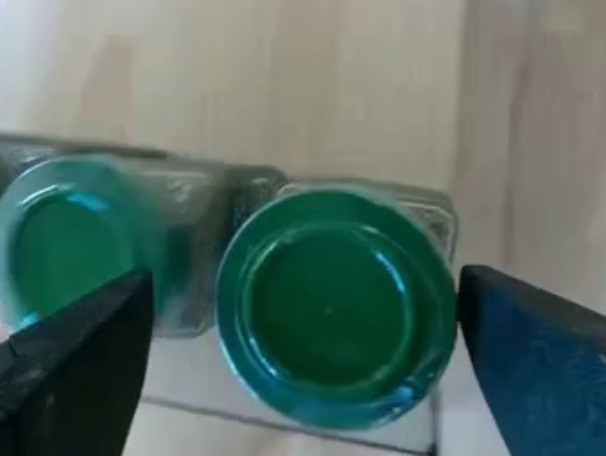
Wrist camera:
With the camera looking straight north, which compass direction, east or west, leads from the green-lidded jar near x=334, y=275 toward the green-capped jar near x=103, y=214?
West.
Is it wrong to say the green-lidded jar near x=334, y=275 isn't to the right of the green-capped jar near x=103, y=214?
Yes.
